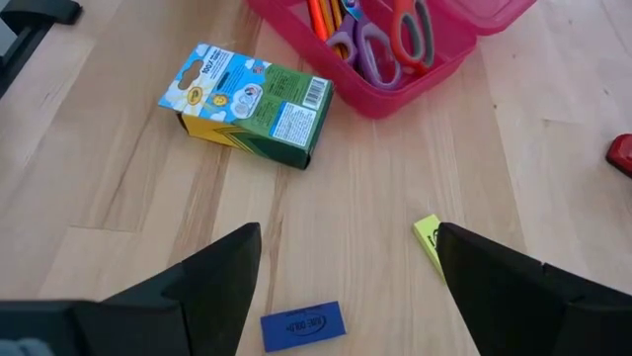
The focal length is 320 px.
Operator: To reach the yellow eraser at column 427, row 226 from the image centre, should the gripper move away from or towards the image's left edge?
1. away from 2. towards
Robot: 1
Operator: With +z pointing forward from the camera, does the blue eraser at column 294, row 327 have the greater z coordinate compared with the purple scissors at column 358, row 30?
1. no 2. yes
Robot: 1
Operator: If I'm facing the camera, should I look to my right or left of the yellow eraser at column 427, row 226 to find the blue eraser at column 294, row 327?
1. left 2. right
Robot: 2
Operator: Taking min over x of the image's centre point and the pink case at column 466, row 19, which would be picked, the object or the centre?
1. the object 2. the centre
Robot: 2
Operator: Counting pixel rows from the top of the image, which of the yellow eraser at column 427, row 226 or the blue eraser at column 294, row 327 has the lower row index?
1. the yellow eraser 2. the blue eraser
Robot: 1
